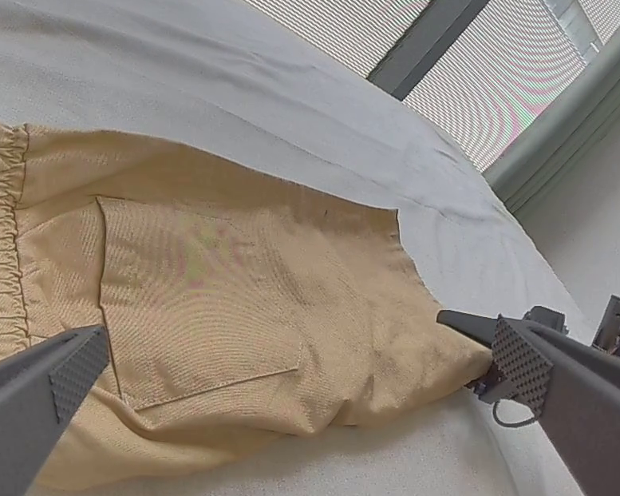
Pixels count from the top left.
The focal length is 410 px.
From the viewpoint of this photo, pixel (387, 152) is 82.3 centimeters away.
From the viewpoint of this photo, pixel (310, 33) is 123.6 centimeters away.
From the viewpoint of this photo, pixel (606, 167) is 173.9 centimeters away.
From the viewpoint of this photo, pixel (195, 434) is 20.6 centimeters away.
